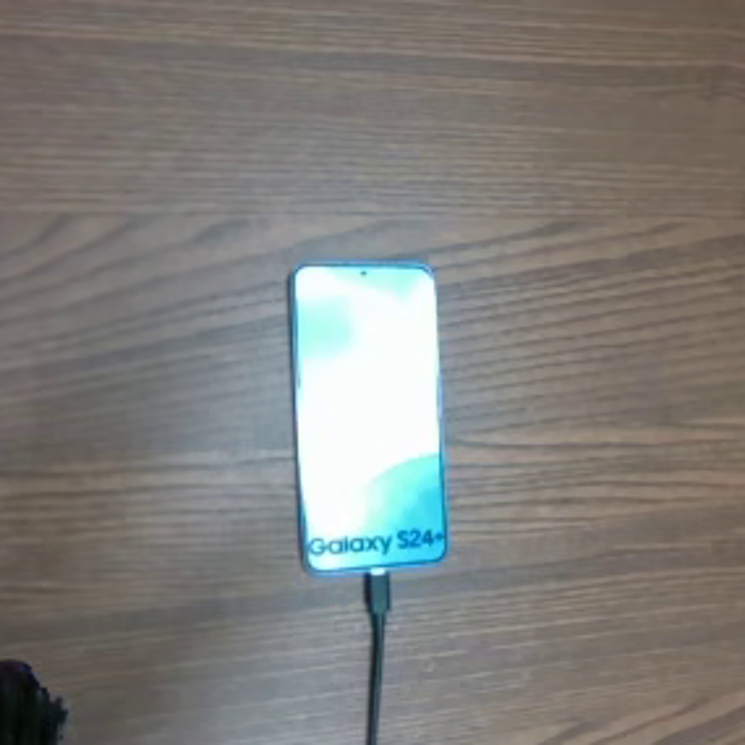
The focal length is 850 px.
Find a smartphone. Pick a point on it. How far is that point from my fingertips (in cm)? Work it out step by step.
Where the fingertips would meet: at (453, 713), depth ≈ 9.5 cm
Smartphone: at (364, 304), depth ≈ 44.7 cm
Forward = object depth − fingertip depth = 44.7 − 9.5 = 35.2 cm
Right of the fingertips ≈ -5.0 cm
Down from the fingertips ≈ -9.0 cm
Total distance = √(forward² + right² + down²) = √(35.2² + (-5.0)² + (-9.0)²) = 36.7 cm
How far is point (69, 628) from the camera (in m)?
0.401
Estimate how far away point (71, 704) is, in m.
0.399
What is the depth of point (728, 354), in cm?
52.1
